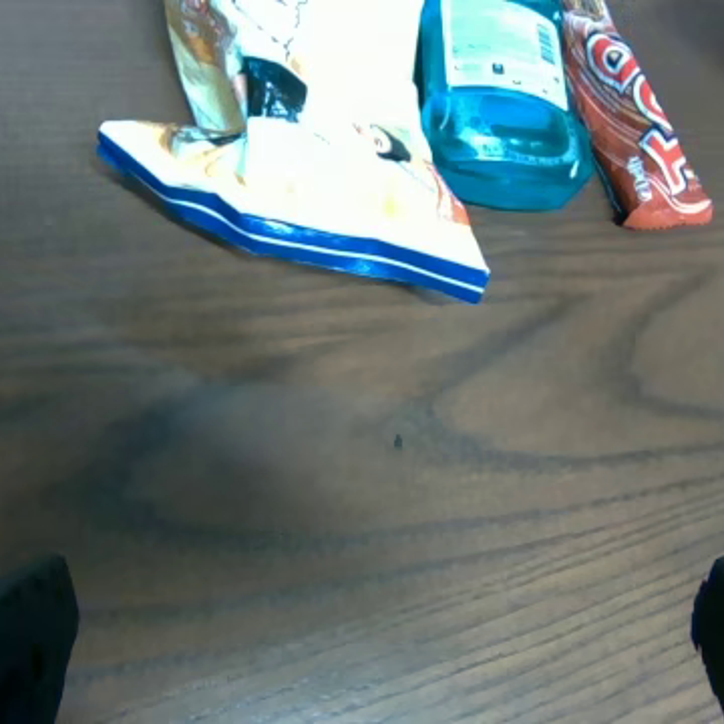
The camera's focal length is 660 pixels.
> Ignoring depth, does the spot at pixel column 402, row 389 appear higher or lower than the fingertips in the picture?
Higher
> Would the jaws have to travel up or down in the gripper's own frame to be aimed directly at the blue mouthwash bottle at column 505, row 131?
Up
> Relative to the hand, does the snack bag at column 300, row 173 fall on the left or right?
Left
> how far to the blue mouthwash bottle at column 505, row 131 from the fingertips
About 22.4 cm
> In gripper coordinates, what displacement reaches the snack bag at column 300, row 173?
2.8 cm to the left; 3.3 cm up; 15.6 cm forward
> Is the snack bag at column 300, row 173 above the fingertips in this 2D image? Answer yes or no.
Yes
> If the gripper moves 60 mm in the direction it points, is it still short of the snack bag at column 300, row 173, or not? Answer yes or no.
Yes
